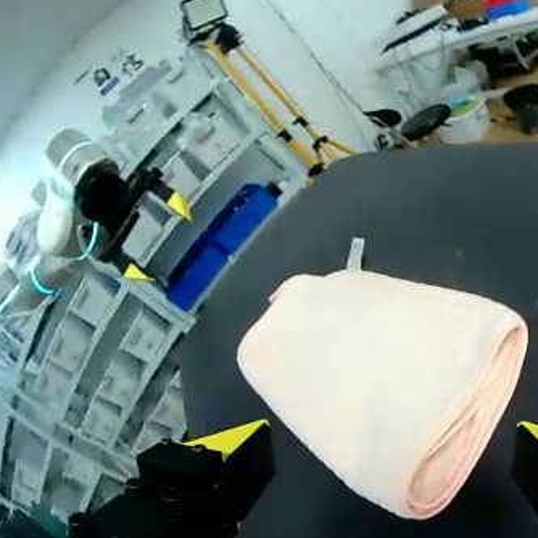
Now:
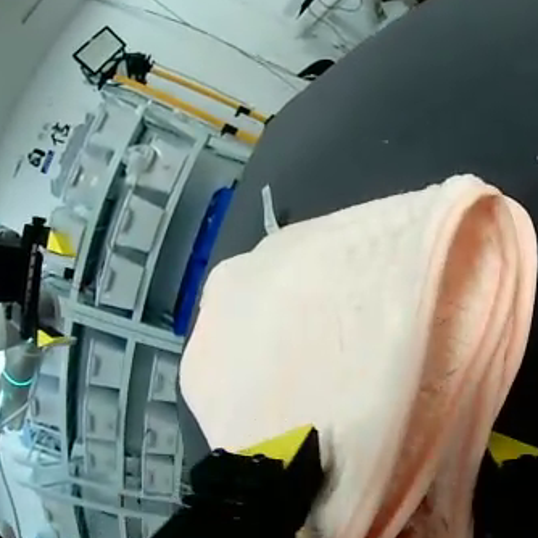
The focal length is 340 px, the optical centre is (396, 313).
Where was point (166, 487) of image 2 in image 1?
[104, 434]
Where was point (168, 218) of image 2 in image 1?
[200, 192]
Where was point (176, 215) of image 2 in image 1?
[208, 192]
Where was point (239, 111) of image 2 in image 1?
[297, 121]
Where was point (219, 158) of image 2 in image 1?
[263, 155]
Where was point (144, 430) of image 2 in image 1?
[103, 375]
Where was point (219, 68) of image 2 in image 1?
[295, 72]
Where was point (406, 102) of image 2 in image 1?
[478, 233]
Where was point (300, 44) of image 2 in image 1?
[373, 78]
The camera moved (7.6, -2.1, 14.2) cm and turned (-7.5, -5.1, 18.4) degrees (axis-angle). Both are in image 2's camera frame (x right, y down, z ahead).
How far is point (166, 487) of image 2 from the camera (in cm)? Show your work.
In image 1: (104, 434)
Lens distortion: too large to triangulate
Estimated depth ≈ 180.7 cm
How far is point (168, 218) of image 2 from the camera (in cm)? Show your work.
In image 1: (200, 192)
Lens distortion: too large to triangulate
Estimated depth ≈ 148.6 cm
